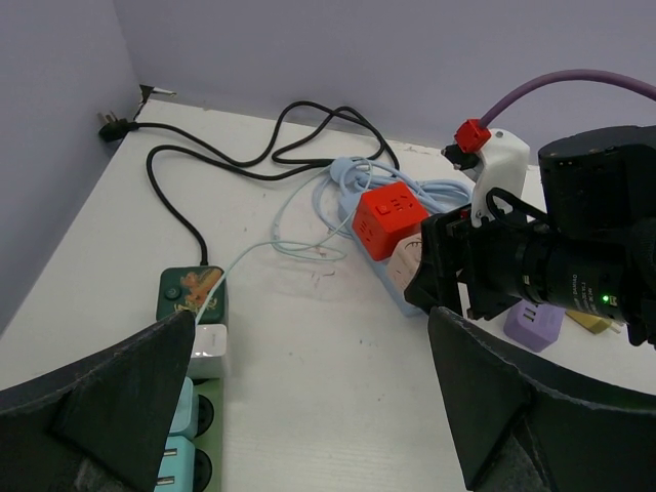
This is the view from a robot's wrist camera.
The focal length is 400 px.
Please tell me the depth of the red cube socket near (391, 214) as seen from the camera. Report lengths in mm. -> 434 millimetres
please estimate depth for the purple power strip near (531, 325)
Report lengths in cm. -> 44.2 centimetres
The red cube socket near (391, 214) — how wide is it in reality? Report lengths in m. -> 0.079 metres
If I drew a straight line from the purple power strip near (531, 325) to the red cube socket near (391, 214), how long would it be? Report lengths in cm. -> 20.0 centimetres
